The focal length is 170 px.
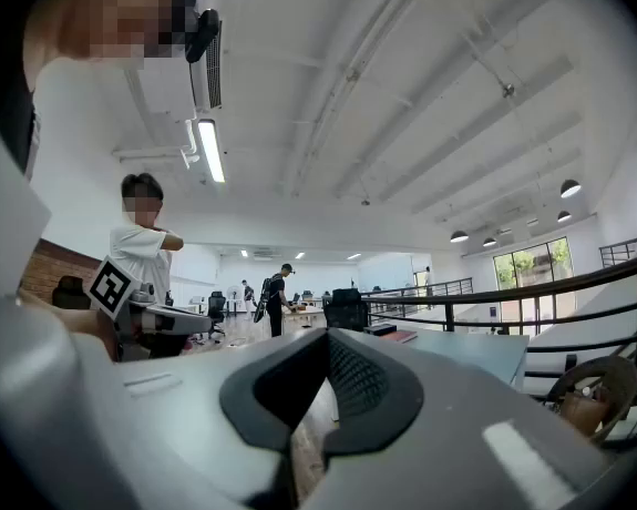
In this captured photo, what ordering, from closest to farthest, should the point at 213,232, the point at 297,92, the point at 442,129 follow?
the point at 297,92 → the point at 442,129 → the point at 213,232

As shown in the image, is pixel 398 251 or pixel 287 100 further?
pixel 398 251

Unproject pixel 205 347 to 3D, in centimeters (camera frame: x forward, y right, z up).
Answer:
(288.5, -233.8, -190.9)

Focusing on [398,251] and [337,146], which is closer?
[337,146]

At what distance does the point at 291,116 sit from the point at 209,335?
4862 mm

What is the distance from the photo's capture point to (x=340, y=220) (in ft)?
13.999

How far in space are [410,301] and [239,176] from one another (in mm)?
3750

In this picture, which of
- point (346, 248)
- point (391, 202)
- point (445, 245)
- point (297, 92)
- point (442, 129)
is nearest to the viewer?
point (297, 92)

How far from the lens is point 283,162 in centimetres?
295.8

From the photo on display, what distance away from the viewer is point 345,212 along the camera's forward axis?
4.347 metres

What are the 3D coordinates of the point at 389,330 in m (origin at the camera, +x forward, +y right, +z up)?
(1.227, 0.567, -0.624)

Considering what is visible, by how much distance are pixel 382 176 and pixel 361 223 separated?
4.462ft

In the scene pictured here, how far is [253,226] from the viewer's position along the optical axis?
3.559 m

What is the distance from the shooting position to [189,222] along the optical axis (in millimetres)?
3155

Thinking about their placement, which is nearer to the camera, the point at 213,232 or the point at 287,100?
the point at 287,100

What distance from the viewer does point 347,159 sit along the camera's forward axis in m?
3.065

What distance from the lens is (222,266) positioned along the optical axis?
5.795 m

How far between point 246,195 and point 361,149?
8.987 ft

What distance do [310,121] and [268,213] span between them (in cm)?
224.1

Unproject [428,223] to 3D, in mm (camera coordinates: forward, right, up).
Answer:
(5321, 4012, 1138)

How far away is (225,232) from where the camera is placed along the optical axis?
11.000ft

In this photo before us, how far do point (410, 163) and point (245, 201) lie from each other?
12.820ft

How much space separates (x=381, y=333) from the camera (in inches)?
47.35
